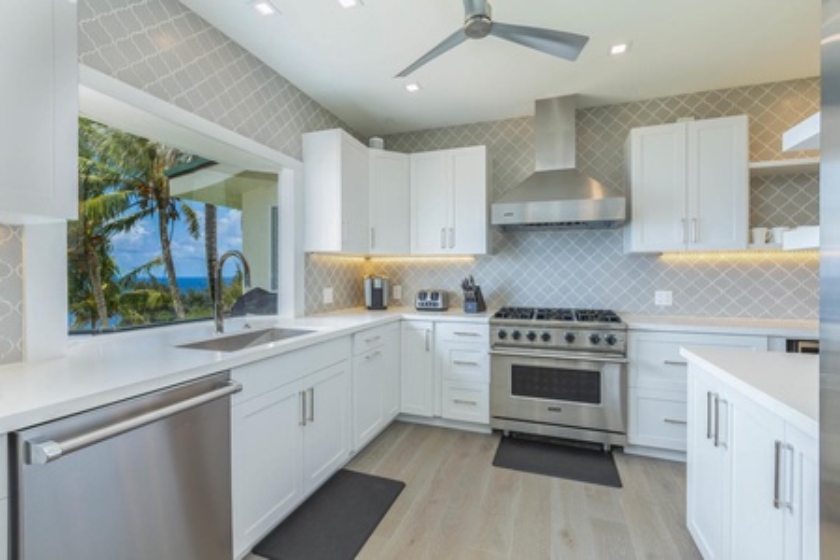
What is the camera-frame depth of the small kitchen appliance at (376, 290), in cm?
355.1
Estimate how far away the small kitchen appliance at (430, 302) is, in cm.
341.0
